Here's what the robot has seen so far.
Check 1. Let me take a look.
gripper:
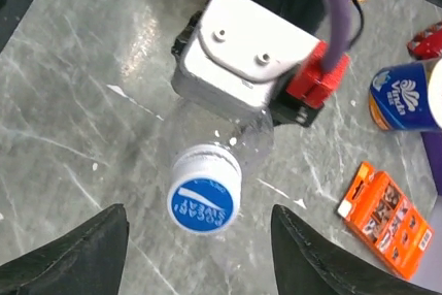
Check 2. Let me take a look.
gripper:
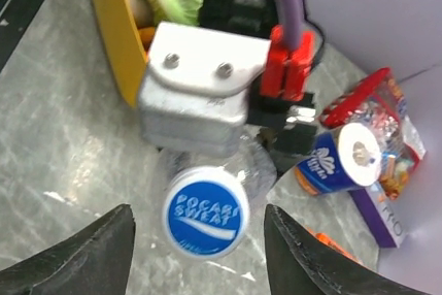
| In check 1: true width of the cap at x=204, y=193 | 28 mm |
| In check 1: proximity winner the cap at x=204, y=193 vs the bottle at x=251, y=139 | The cap |
